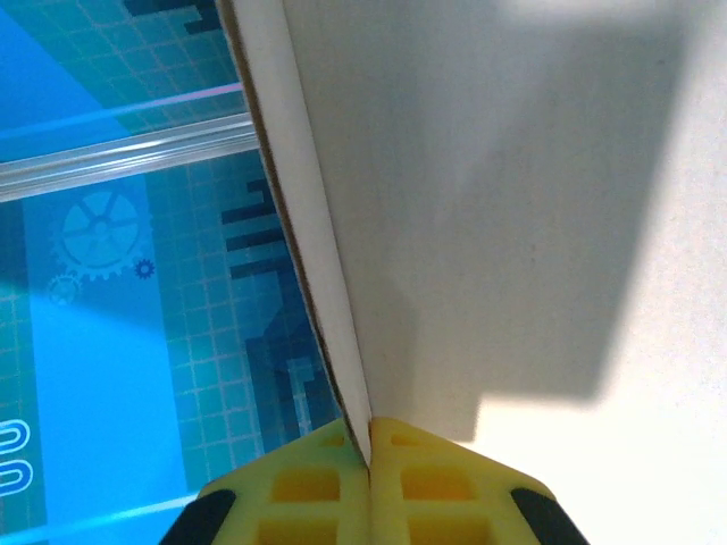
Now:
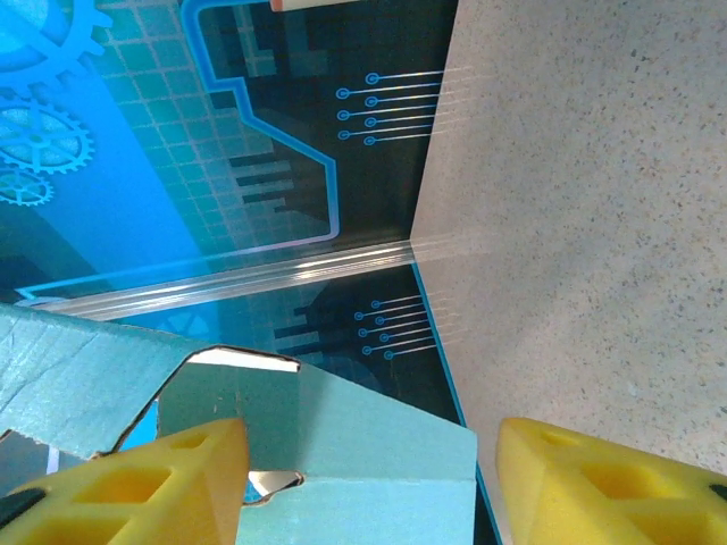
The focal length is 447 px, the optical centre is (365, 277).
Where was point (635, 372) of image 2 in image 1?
out of view
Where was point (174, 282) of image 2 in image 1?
[81, 148]
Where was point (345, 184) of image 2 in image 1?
out of view
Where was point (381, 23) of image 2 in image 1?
out of view
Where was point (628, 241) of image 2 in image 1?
out of view
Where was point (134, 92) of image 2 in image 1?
out of view
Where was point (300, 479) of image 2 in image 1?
moved
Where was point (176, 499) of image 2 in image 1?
on the gripper
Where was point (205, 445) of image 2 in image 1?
on the gripper
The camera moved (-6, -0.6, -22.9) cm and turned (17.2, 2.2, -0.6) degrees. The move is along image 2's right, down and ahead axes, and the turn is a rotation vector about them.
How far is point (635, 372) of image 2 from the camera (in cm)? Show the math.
Match in image 1: out of view, so can't triangulate
Estimated depth: about 30.4 cm
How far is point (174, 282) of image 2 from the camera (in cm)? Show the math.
Match in image 1: (81, 148)
Lens distortion: small
Without the rotation = (81, 148) rotated by (-17.2, -2.2, 0.6) degrees = (69, 281)
Parallax in x = 69 - 174 = -105 px
Pixels from centre = 69 - 365 = -296 px
Depth = (focal length * move right - pixels from centre * move ahead) / parallax = (447 * (-6) - (-296) * (-22.9)) / (-105) = (-2682 - 6778.4) / (-105) = -9460.4 / (-105) = 90.1 cm
